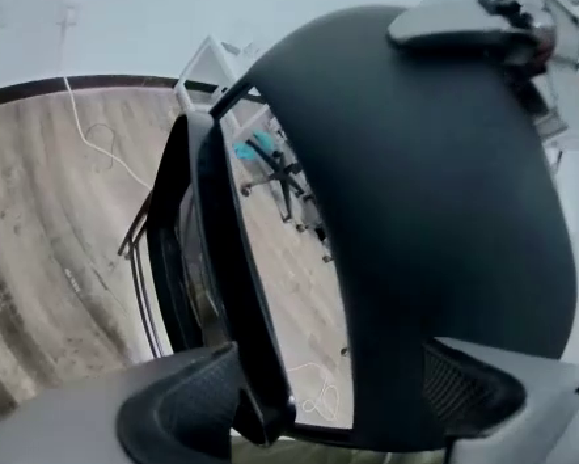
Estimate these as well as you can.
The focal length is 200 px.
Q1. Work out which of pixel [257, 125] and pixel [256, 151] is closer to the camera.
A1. The closer one is pixel [256, 151].

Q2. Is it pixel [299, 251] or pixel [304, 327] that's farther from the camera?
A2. Farther: pixel [299, 251]

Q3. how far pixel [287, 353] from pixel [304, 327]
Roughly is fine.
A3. Roughly 24 cm.

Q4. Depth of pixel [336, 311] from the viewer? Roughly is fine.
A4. Depth: 165 cm.

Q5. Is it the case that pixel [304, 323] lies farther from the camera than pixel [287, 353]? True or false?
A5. True.

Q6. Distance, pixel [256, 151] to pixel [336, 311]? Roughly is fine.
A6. Approximately 147 cm.

